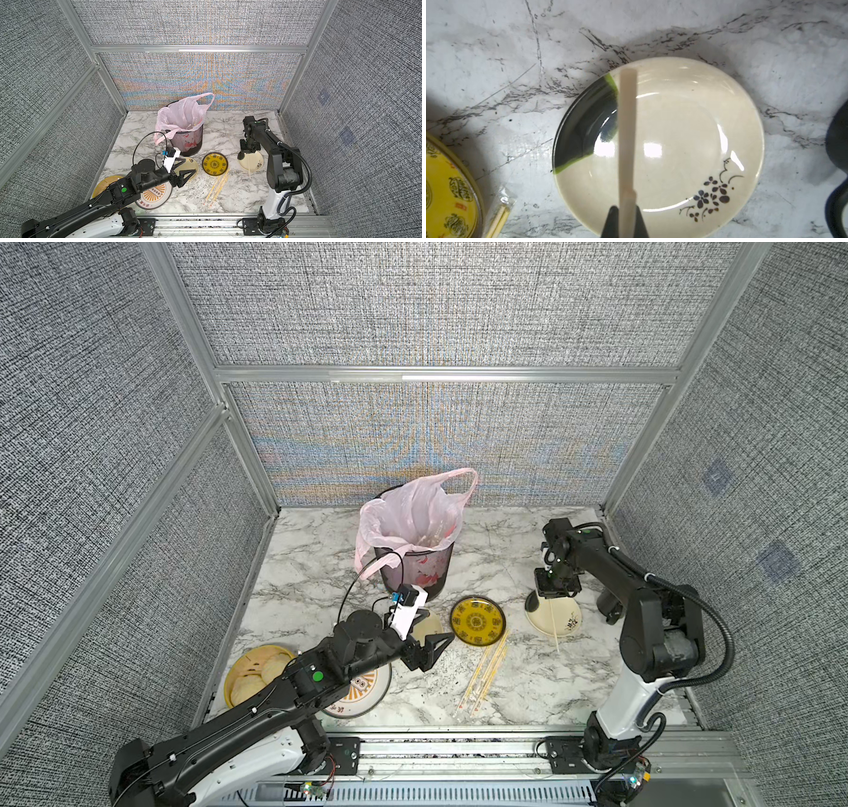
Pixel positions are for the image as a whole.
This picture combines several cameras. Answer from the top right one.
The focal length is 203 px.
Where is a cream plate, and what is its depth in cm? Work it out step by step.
Pixel: (687, 115)
Edge pixels: (559, 126), (758, 175)
Apparent span = √((758 - 559)² + (175 - 126)²) = 205 px
Real span ≈ 15.0 cm
Depth = focal length · real span / apparent span = 203 · 15.0 / 205 = 14.9 cm
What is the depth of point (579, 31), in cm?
13.5
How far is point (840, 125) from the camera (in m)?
0.155
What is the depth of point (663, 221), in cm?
18.0
